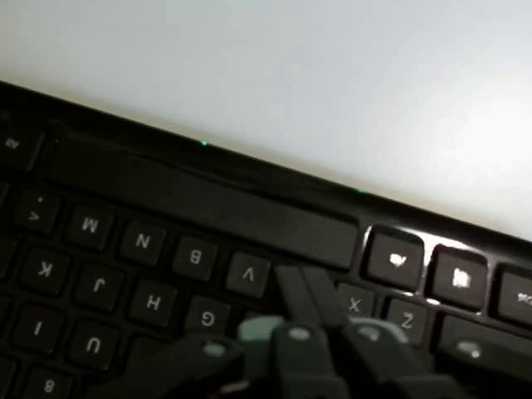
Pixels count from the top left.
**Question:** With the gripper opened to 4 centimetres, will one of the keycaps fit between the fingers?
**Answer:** Yep

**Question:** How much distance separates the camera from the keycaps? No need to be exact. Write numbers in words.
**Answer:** Twenty centimetres

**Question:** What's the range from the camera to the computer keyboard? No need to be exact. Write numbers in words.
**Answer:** Twenty centimetres

